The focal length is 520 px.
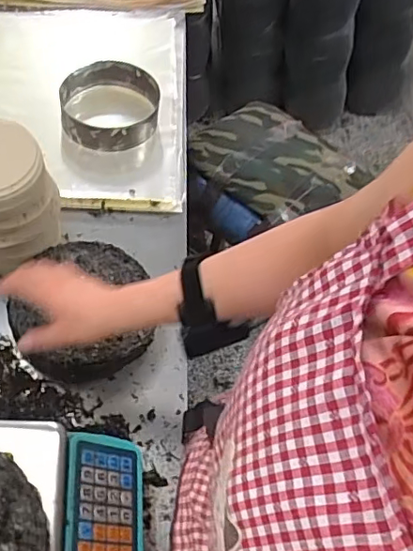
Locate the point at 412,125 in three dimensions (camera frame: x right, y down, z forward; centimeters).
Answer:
(66.5, -49.9, 203.7)

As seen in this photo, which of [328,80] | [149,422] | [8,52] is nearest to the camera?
[149,422]

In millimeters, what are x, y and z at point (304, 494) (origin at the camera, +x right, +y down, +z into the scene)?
(41, 99, 242)

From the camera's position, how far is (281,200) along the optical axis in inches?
44.40

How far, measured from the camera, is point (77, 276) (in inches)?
21.75

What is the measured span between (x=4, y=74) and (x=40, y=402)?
689mm

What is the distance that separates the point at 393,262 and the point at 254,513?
0.445ft

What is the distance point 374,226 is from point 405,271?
3.2 cm

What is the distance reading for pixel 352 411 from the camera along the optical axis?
0.793ft

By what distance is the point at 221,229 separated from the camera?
3.904 ft

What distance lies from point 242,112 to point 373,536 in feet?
3.68

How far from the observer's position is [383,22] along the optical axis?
1690 mm

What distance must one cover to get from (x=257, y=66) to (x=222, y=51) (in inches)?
5.65

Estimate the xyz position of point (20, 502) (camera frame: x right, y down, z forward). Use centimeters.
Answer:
(-17.4, 21.4, 44.7)

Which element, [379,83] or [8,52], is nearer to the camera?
[8,52]

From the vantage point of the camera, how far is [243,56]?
1712mm

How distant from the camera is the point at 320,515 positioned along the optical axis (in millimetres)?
233

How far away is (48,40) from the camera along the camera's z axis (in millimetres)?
1076

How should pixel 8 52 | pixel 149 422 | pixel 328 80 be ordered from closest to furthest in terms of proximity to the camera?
pixel 149 422
pixel 8 52
pixel 328 80

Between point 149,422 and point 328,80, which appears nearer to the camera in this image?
point 149,422

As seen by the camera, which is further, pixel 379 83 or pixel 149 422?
pixel 379 83

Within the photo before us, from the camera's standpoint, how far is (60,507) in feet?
1.56

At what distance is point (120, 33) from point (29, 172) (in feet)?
1.84
